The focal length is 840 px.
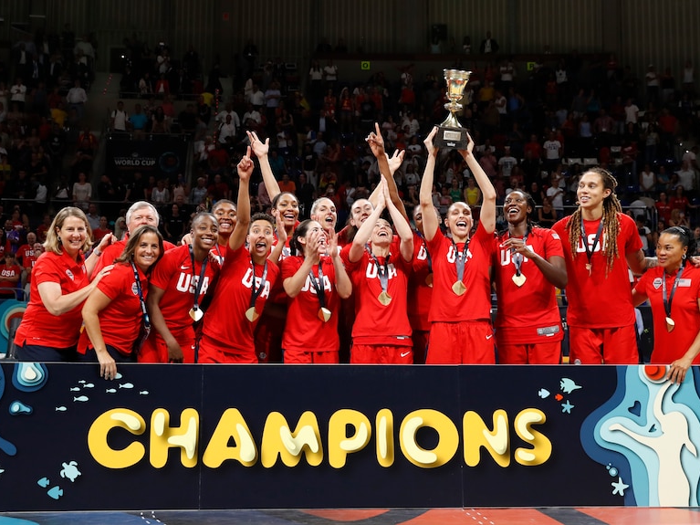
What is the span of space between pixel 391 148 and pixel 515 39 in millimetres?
6984

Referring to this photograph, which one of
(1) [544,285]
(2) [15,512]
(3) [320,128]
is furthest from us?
(3) [320,128]

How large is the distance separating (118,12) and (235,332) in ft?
66.1

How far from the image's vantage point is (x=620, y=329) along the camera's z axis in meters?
6.74

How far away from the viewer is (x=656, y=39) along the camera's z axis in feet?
79.1

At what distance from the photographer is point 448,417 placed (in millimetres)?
5920

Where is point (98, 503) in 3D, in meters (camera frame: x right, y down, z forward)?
(-1.70, 1.62, 5.66)

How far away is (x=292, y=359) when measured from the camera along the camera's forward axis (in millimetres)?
6615

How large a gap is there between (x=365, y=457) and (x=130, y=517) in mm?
1611

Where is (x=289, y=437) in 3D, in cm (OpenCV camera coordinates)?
(-42, 122, 585)

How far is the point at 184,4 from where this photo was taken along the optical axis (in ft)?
79.7

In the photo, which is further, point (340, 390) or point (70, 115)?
point (70, 115)

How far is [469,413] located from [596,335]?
4.97ft

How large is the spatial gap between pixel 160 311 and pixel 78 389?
0.92 m

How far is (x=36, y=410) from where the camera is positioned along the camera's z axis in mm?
5693

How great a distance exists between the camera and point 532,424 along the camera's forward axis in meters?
5.92

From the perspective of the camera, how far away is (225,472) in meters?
5.81

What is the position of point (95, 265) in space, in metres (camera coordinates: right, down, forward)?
(-2.02, 0.02, 6.67)

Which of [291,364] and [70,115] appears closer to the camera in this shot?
[291,364]

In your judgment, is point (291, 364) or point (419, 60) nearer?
point (291, 364)

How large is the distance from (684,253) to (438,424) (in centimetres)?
260

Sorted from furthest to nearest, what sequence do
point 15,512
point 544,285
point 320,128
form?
1. point 320,128
2. point 544,285
3. point 15,512

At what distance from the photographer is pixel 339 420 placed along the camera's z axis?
5.87 meters
